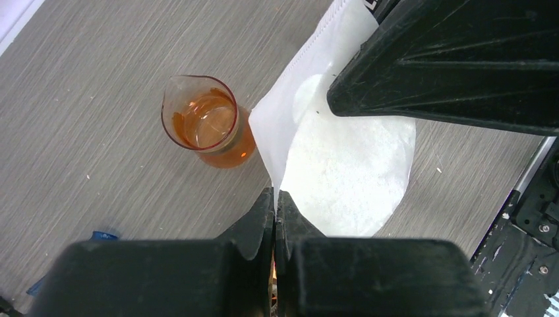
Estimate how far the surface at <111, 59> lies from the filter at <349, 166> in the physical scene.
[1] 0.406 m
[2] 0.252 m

[1]

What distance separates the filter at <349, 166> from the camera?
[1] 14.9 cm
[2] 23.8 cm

[1]

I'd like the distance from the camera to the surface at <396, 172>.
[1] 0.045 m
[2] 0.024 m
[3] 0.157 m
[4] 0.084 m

[3]

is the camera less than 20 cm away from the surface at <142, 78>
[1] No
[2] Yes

[1]

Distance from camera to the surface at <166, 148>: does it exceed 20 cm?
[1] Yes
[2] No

[1]

